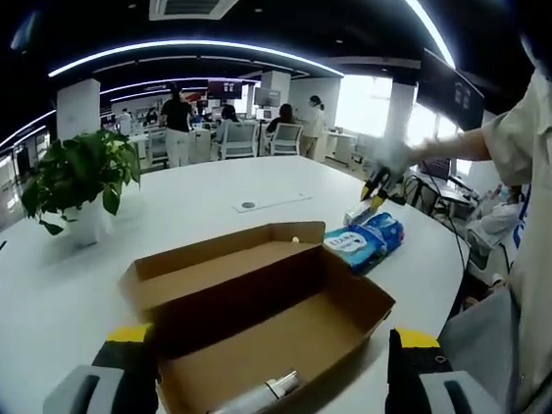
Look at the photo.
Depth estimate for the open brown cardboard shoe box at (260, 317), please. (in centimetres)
28.4 cm
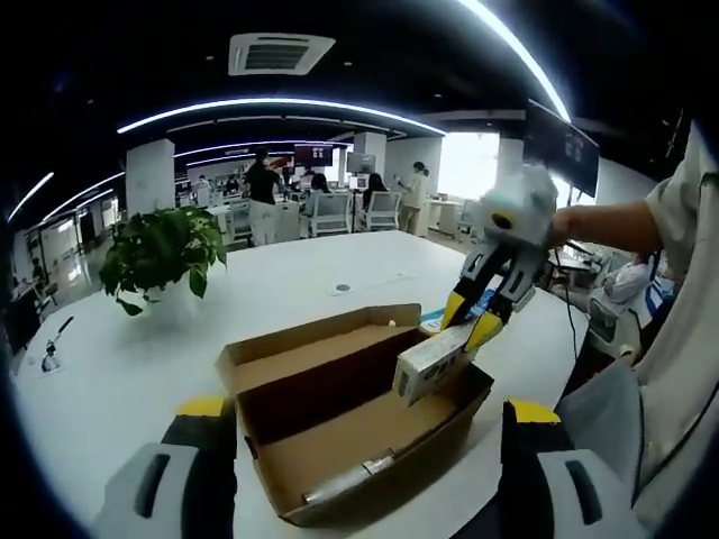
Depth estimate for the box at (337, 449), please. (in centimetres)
25.8 cm
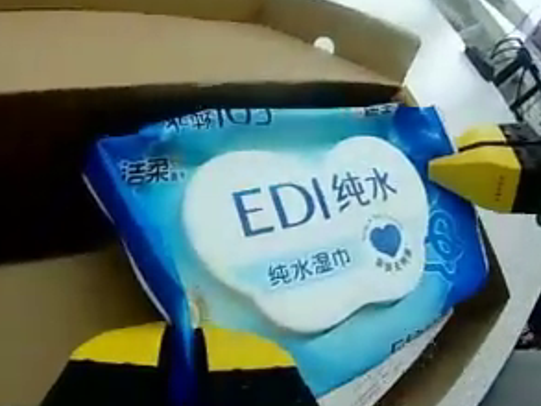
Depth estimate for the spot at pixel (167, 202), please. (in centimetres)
12.2 cm
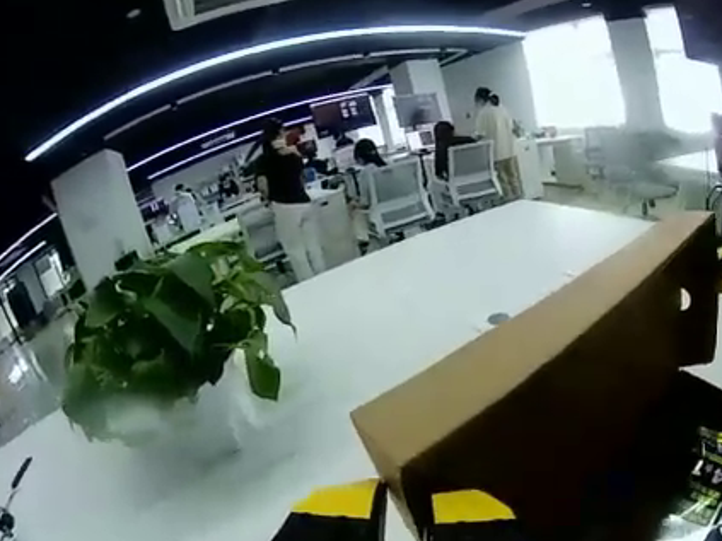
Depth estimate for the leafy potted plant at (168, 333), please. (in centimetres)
33.3 cm
